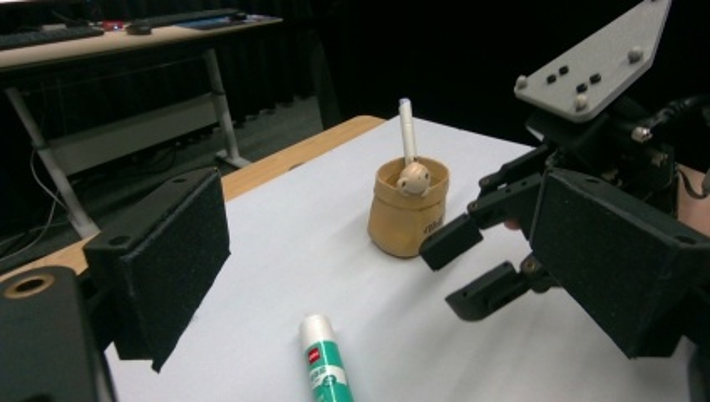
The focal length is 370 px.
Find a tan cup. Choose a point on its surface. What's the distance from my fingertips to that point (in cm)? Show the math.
Where the fingertips would meet: at (370, 186), depth ≈ 10.8 cm
Tan cup: at (406, 215), depth ≈ 34.4 cm
Forward = object depth − fingertip depth = 34.4 − 10.8 = 23.6 cm
Right of the fingertips ≈ 4.4 cm
Down from the fingertips ≈ 1.7 cm
Distance = √(forward² + right² + down²) = √(23.6² + 4.4² + 1.7²) = 24.1 cm
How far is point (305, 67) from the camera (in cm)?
279.1
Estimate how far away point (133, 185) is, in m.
1.885
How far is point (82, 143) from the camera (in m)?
1.488
